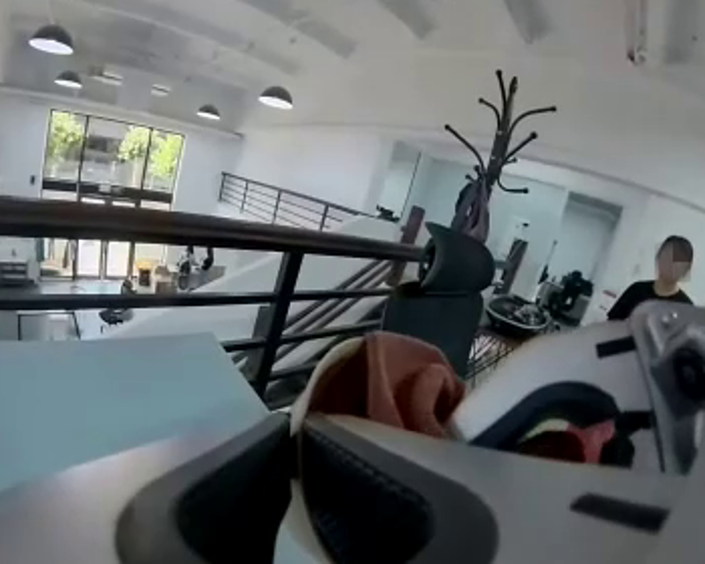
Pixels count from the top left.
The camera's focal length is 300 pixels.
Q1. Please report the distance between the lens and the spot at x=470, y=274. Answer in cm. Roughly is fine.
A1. Roughly 82 centimeters

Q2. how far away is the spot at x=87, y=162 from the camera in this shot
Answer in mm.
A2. Roughly 5005 millimeters

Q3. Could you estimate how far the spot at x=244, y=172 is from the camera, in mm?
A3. Roughly 6805 millimeters

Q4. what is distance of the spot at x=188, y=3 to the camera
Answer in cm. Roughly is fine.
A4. Roughly 304 centimeters

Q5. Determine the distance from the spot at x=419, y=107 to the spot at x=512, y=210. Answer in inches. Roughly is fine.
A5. Roughly 88 inches

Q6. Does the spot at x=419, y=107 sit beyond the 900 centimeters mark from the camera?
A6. Nope

